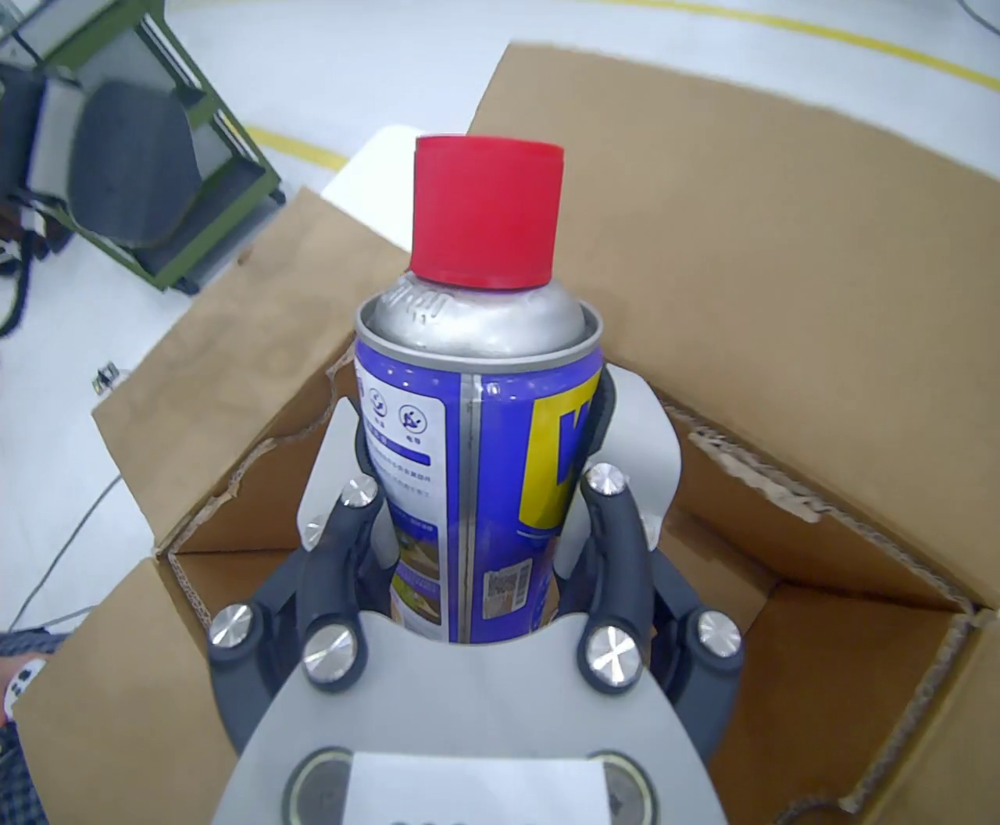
Operator: What is the depth value of the cardboard box?
A. 5 in B. 3 in
Robot: A
Operator: At what distance from the camera does the red cap appear? Measure in inches. Round it.
Robot: 3 in
Operator: would the red cap be more than 2 in across
A. No B. Yes
Robot: A
